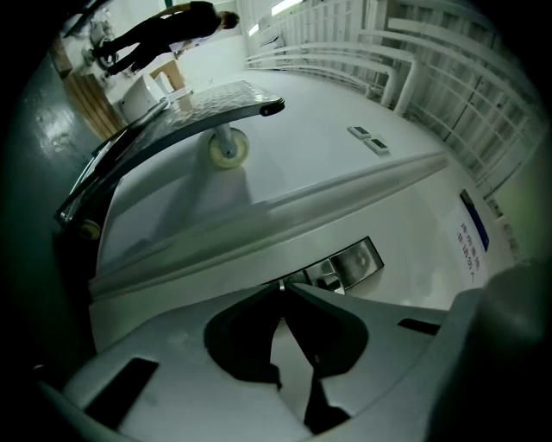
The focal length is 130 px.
Question: What distance is the surface at (209, 115) from the camera at?
Answer: around 21.3 centimetres

Question: Compute the depth of the surface at (330, 152) in camera coordinates.
Answer: around 39.6 centimetres

Question: What's the range from the camera to the surface at (330, 241)?
Answer: around 23.7 centimetres

Question: Can you tell how far the surface at (396, 194) is from the camera?
Answer: around 27.3 centimetres

Question: What distance is the surface at (261, 166) from the camera at?
Answer: around 38.6 centimetres

Question: Depth reading at the surface at (383, 227)?
Answer: around 24.2 centimetres

